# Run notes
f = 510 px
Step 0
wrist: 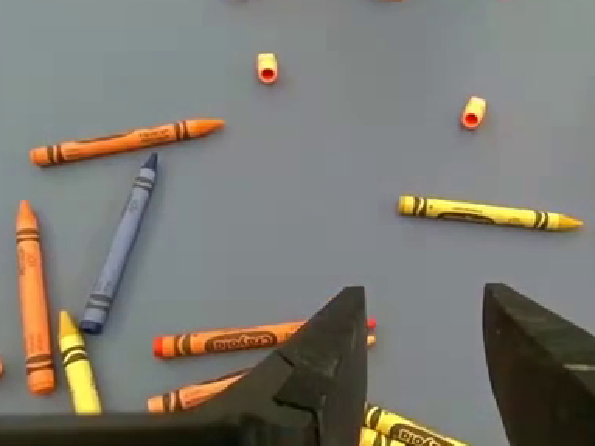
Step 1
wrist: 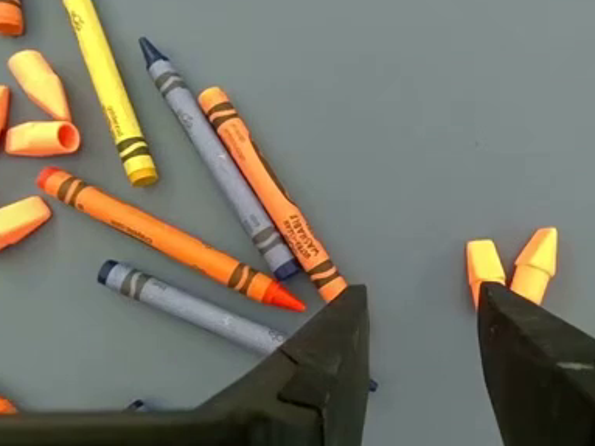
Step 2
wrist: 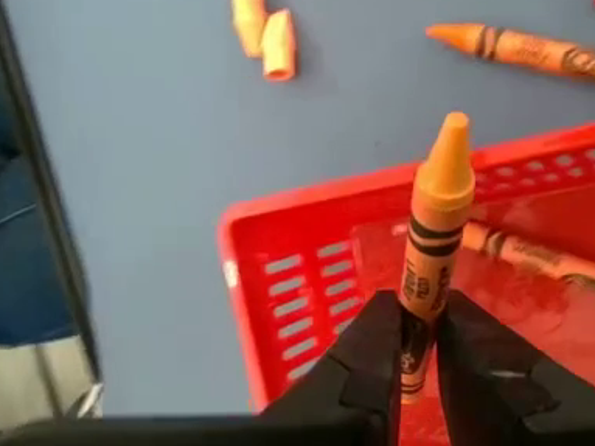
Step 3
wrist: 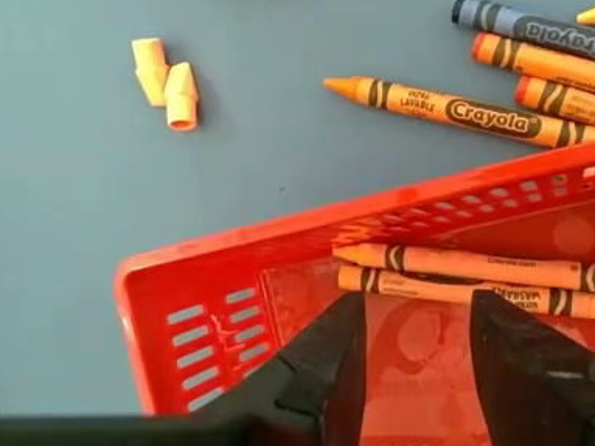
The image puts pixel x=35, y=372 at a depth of 0.267 metres.
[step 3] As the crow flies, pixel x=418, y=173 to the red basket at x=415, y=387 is 0.075 metres.
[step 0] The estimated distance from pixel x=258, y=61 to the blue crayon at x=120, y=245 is 0.125 metres.
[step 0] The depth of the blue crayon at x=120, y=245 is 0.239 metres.
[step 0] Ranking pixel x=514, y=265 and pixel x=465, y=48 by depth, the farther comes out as pixel x=465, y=48.
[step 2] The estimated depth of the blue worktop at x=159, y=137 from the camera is 0.243 metres.
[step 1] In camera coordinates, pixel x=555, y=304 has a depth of 0.151 metres.
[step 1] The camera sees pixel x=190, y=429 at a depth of 0.037 metres.
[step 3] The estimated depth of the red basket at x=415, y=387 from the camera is 0.173 metres.
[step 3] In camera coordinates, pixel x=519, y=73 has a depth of 0.145 metres.
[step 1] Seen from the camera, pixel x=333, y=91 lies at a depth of 0.170 metres.
